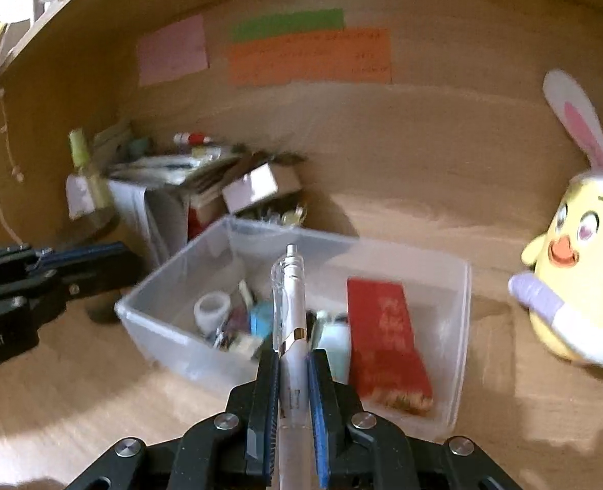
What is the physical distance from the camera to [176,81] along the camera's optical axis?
0.40 m

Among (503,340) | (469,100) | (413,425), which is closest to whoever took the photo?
(413,425)

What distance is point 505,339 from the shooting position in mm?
257

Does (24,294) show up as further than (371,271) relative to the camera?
No

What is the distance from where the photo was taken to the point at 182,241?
374mm

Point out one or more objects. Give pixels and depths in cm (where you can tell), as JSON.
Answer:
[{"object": "plush", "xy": [597, 260]}, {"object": "tape roll", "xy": [213, 309], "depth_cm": 29.8}, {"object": "pen", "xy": [292, 332], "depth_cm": 12.5}, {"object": "red packet", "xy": [385, 342], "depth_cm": 22.3}, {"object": "bin", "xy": [172, 321]}]

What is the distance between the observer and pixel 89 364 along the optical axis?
0.26 m

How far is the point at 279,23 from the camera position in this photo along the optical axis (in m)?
0.31

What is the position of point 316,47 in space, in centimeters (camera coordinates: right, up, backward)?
(2.0, 23.0, -31.4)

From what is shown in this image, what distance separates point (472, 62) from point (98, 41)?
0.58 m

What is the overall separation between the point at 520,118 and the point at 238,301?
369mm

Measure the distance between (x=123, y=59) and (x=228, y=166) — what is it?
1.025 ft

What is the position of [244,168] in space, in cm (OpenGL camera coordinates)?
(-6.5, 8.9, -35.4)

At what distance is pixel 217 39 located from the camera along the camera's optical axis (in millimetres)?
349

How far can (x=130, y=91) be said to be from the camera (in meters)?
0.44

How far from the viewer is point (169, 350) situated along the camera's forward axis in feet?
0.73

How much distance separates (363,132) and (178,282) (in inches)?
10.22

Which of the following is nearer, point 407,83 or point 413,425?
point 413,425
